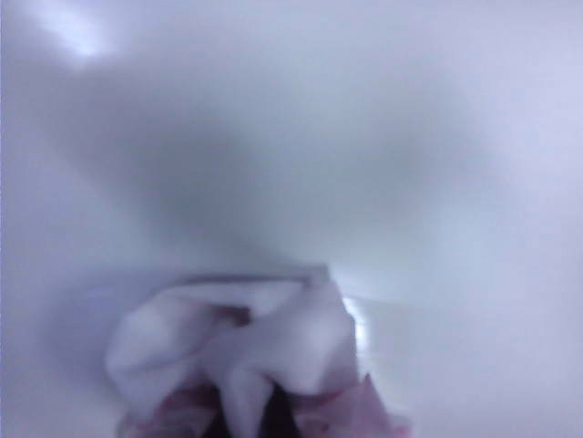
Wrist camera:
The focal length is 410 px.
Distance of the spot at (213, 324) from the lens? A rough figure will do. 0.11 metres.
